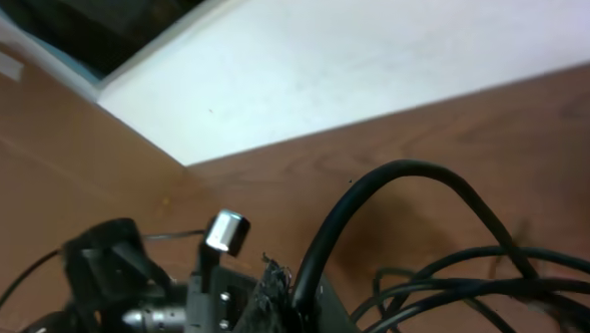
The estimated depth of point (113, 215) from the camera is 96.0 cm.
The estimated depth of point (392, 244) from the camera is 53.2 cm.
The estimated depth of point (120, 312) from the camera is 30.3 cm.
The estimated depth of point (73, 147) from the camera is 90.1 cm.
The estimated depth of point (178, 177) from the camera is 114.5 cm.
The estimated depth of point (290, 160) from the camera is 81.4 cm.
